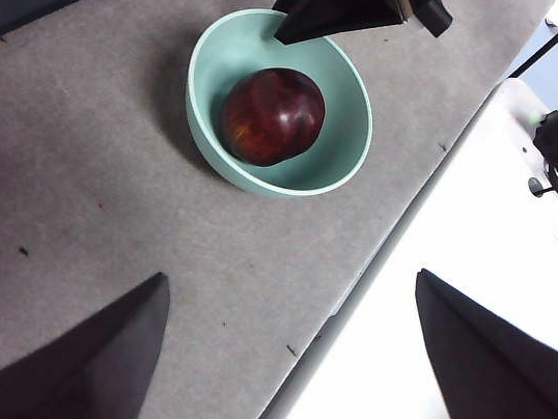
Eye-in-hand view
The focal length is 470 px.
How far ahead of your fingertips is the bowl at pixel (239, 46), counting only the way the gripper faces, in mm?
I'd say 210 mm.
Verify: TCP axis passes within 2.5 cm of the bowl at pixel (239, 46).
No
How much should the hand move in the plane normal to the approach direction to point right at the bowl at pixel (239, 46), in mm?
It's 37 mm to the left and 40 mm up in the gripper's frame.
